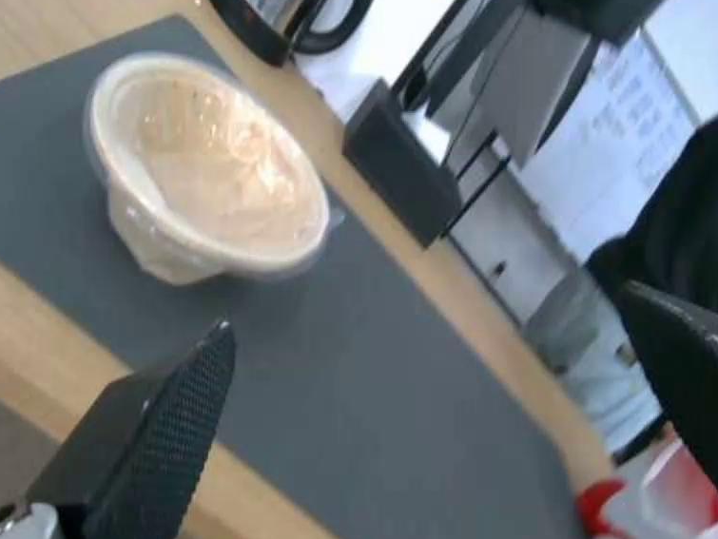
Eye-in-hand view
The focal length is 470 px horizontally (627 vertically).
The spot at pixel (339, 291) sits 49.0 centimetres from the camera.
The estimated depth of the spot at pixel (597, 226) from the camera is 279.0 centimetres.
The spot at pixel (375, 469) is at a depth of 37.3 centimetres.
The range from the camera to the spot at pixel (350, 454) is 35.9 centimetres.
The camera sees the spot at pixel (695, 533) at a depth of 51.0 centimetres.
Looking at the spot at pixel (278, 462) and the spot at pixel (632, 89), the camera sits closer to the spot at pixel (278, 462).
